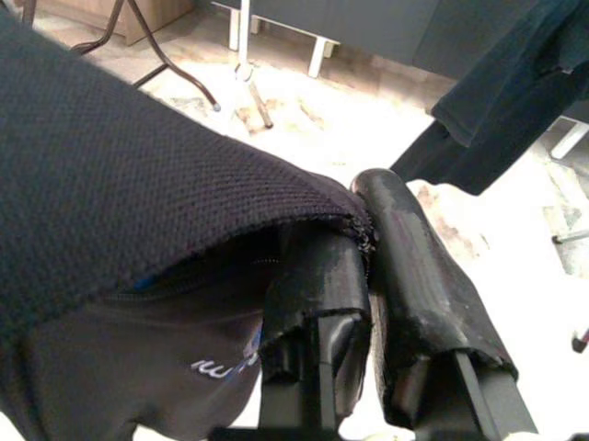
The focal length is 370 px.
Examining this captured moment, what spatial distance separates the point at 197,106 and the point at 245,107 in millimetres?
168

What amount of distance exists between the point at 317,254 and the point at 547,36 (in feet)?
2.521

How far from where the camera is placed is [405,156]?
87.2cm

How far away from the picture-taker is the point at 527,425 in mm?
60

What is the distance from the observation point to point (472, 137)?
700mm

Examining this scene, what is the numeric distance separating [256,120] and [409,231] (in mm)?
1280

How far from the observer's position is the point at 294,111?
4.503 ft

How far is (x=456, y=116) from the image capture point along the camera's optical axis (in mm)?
698

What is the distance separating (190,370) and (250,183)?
5.86 inches

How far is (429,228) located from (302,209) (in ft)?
0.094

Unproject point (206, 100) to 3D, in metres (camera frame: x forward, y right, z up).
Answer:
(1.325, -0.314, 0.424)

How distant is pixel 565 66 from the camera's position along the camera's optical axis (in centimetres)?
63.8

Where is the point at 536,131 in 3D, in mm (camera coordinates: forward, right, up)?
(806, 532, 191)

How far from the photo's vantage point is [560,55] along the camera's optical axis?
2.069 ft

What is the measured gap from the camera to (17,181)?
0.063 m

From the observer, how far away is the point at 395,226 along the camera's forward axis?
0.230 ft

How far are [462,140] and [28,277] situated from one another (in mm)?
768

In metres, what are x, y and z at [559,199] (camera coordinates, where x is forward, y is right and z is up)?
(1.294, 0.935, 0.067)
